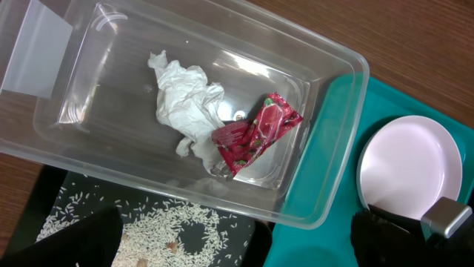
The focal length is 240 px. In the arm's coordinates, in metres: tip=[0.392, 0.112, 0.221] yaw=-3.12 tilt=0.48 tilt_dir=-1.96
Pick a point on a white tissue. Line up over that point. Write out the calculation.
White tissue: pixel (188, 101)
Spot straight below the gripper: (202, 158)
Gap right in the picture ≈ -0.018 m
Gap up in the picture ≈ 0.065 m
Picture right, in the arm's axes = (cos(yaw), sin(yaw)) = (cos(-3.12), sin(-3.12)) = (-1.000, -0.022)
Picture up, in the arm's axes = (-sin(yaw), cos(yaw)) = (0.022, -1.000)
Move = gap right × picture right + gap up × picture up = -0.018 × (-1.000, -0.022) + 0.065 × (0.022, -1.000) = (0.019, -0.065) m
New position = tip + move = (0.392, 0.112) + (0.019, -0.065) = (0.411, 0.047) m
Distance to move = √(0.019² + (-0.065)²) = 0.068 m
Lined up already (within 0.02 m)? 0.068 ≥ 0.02, so no
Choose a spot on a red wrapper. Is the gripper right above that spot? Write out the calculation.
Red wrapper: pixel (244, 138)
Spot straight below the gripper: (202, 158)
Gap right in the picture ≈ 0.051 m
Gap up in the picture ≈ 0.025 m
Picture right, in the arm's axes = (cos(yaw), sin(yaw)) = (cos(-3.12), sin(-3.12)) = (-1.000, -0.022)
Picture up, in the arm's axes = (-sin(yaw), cos(yaw)) = (0.022, -1.000)
Move = gap right × picture right + gap up × picture up = 0.051 × (-1.000, -0.022) + 0.025 × (0.022, -1.000) = (-0.050, -0.026) m
New position = tip + move = (0.392, 0.112) + (-0.050, -0.026) = (0.342, 0.086) m
Distance to move = √((-0.050)² + (-0.026)²) = 0.056 m
Lined up (within 0.02 m)? 0.056 ≥ 0.02, so no
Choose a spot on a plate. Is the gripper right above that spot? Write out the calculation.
Plate: pixel (410, 163)
Spot straight below the gripper: (202, 158)
Gap right in the picture ≈ 0.326 m
Gap up in the picture ≈ -0.014 m
Picture right, in the arm's axes = (cos(yaw), sin(yaw)) = (cos(-3.12), sin(-3.12)) = (-1.000, -0.022)
Picture up, in the arm's axes = (-sin(yaw), cos(yaw)) = (0.022, -1.000)
Move = gap right × picture right + gap up × picture up = 0.326 × (-1.000, -0.022) + (-0.014) × (0.022, -1.000) = (-0.326, 0.007) m
New position = tip + move = (0.392, 0.112) + (-0.326, 0.007) = (0.066, 0.119) m
Distance to move = √((-0.326)² + 0.007²) = 0.326 m
Lined up (within 0.02 m)? 0.326 ≥ 0.02, so no
